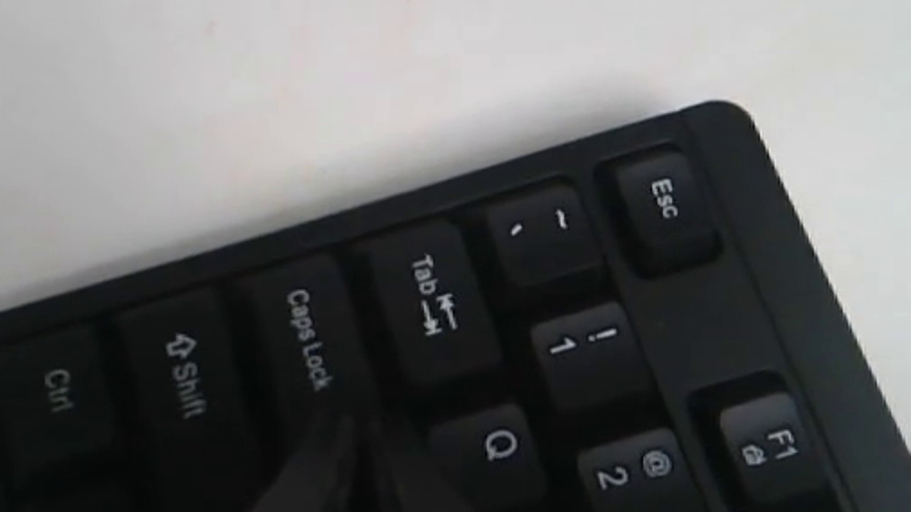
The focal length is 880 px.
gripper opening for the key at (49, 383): 16 mm
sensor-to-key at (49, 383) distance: 132 mm
